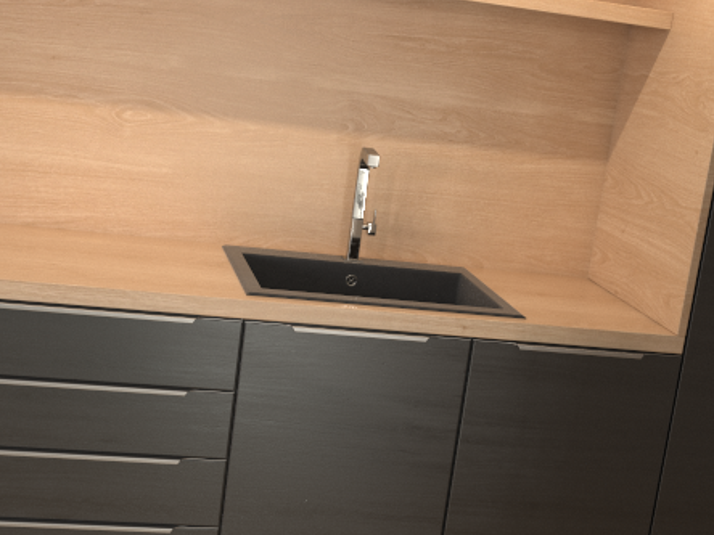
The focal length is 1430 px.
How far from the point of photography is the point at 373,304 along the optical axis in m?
3.07

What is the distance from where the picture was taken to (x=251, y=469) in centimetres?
306

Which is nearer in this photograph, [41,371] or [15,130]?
[41,371]

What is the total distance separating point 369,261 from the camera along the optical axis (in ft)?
11.6

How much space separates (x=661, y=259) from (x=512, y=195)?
1.65 ft

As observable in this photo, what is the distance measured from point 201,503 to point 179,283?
1.55 ft

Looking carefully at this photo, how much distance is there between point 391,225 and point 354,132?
0.84ft

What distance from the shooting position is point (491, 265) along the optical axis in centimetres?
369

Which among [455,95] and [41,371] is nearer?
[41,371]

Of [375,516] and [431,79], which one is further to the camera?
[431,79]

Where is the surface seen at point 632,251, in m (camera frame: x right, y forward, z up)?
(0.68, 3.47, 0.04)

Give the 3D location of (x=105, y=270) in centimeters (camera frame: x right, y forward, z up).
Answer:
(-54, 307, -1)

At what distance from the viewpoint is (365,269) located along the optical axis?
3496 mm

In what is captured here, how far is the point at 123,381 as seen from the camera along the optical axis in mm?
2964

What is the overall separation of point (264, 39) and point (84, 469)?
1133 mm

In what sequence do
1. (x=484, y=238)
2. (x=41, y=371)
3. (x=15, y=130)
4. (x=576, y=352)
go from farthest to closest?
(x=484, y=238)
(x=15, y=130)
(x=576, y=352)
(x=41, y=371)

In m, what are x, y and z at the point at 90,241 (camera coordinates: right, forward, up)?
(-0.62, 3.36, 0.06)

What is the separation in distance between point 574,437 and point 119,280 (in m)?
1.06

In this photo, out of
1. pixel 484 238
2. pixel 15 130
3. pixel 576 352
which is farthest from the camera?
pixel 484 238

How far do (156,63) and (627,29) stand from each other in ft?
3.89

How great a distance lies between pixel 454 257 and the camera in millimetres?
3667

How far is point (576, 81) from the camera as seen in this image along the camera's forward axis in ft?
11.9

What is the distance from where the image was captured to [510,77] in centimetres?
359
